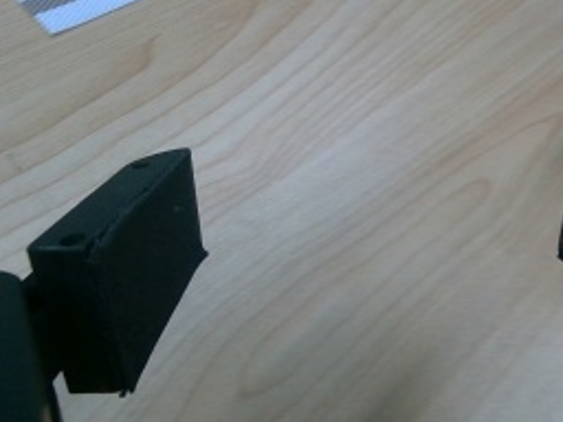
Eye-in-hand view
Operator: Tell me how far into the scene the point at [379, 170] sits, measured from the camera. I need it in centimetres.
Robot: 16.3 cm
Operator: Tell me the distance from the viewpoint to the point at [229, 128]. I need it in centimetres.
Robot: 17.4 cm
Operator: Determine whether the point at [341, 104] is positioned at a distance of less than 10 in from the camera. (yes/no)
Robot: Yes
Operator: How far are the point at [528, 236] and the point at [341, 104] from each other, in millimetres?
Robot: 82 mm
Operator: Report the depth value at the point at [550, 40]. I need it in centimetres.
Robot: 19.5 cm
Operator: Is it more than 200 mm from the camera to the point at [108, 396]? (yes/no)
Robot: No
